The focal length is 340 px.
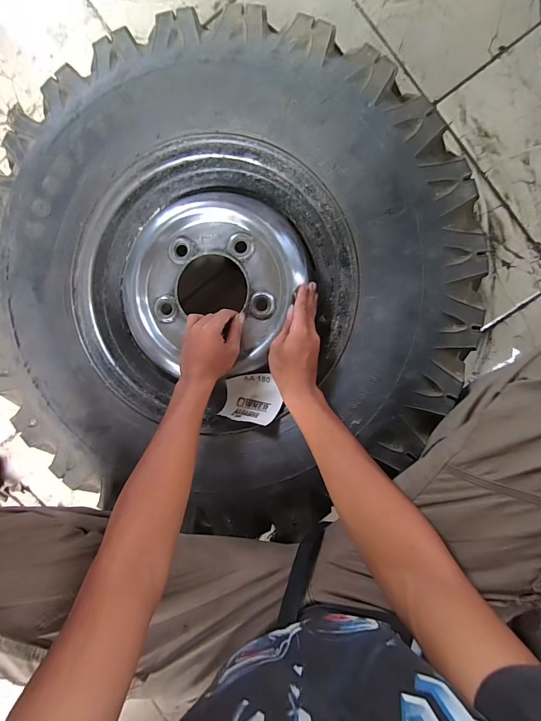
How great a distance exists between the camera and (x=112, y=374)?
543 mm

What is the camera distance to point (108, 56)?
0.466 metres

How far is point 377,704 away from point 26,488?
81.7cm

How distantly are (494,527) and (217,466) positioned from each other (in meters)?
0.345

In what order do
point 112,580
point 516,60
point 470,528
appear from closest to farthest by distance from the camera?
point 112,580
point 470,528
point 516,60

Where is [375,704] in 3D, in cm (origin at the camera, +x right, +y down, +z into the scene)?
(7.2, 23.6, 23.0)

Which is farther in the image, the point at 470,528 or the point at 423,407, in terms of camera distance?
the point at 423,407

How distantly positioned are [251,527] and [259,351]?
0.876 ft

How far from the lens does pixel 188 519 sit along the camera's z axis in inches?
20.34

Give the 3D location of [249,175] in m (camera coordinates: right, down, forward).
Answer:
(-0.033, -0.290, 0.526)

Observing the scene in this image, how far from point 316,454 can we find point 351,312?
20.9 centimetres

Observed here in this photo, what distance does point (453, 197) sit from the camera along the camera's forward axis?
1.444ft

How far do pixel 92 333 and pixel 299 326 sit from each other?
339 mm

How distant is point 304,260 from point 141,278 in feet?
0.860

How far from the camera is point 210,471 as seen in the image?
50.2cm

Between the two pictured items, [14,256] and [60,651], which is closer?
[60,651]

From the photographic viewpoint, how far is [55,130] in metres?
0.479

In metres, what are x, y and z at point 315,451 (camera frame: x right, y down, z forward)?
(0.056, 0.115, 0.422)

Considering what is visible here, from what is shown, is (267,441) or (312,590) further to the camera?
(267,441)

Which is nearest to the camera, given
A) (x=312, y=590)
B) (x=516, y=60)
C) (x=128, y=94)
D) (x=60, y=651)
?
(x=60, y=651)

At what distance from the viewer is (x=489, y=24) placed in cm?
58.4

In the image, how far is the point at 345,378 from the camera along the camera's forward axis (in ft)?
1.589

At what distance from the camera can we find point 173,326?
55.6 centimetres
